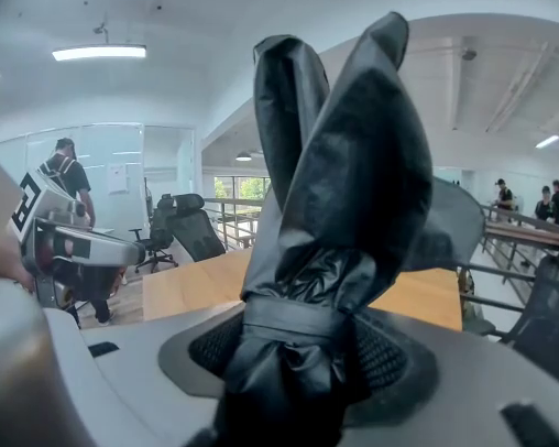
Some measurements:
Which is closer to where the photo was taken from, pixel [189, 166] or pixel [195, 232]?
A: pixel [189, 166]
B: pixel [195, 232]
B

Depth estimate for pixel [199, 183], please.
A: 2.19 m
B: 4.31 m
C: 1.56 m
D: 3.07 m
D

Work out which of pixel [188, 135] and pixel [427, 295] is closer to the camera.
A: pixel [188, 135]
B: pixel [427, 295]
B

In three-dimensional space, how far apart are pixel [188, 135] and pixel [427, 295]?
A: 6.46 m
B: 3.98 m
B

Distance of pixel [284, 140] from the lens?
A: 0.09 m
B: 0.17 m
A

